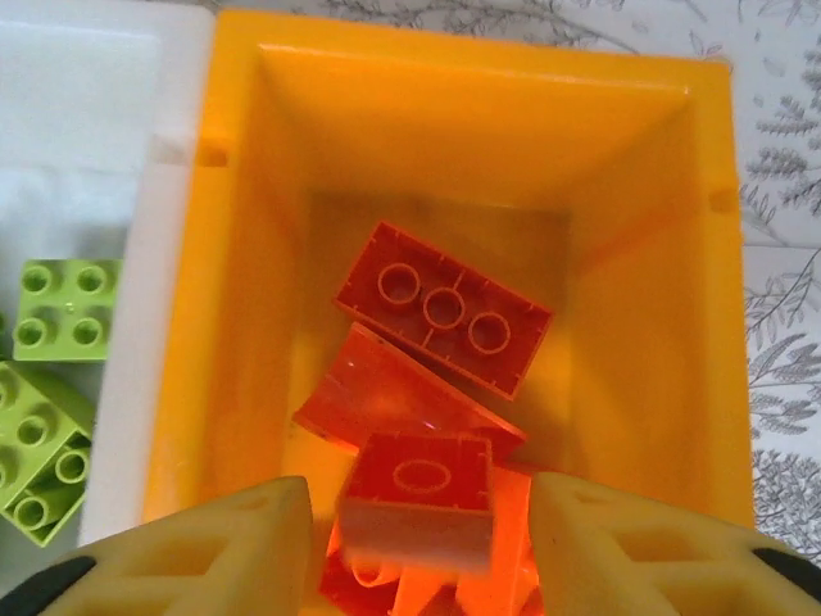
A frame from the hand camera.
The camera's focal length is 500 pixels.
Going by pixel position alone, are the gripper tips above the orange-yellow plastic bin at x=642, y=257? No.
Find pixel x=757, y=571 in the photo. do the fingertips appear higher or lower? Higher.
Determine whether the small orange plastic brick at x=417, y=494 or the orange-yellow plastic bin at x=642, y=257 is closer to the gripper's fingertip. The small orange plastic brick.
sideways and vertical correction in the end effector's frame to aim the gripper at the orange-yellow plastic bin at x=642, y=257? 5.9 cm to the right; 2.8 cm up.
